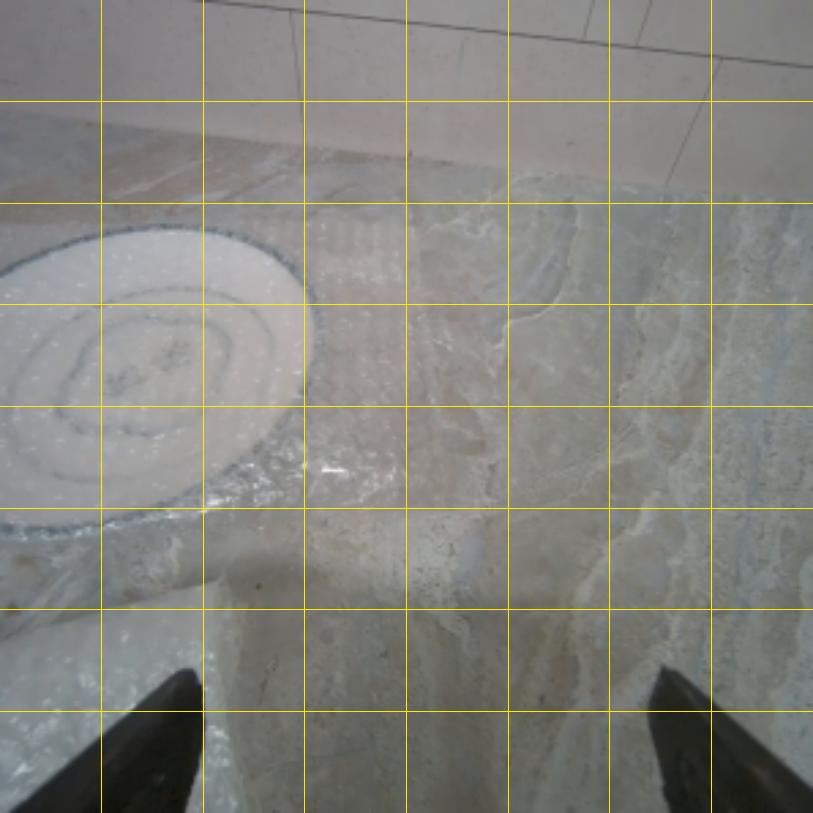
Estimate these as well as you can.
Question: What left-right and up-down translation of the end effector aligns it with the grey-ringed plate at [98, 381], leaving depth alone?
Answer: 0.156 m left and 0.006 m up

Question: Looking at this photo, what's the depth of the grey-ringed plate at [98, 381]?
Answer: 0.215 m

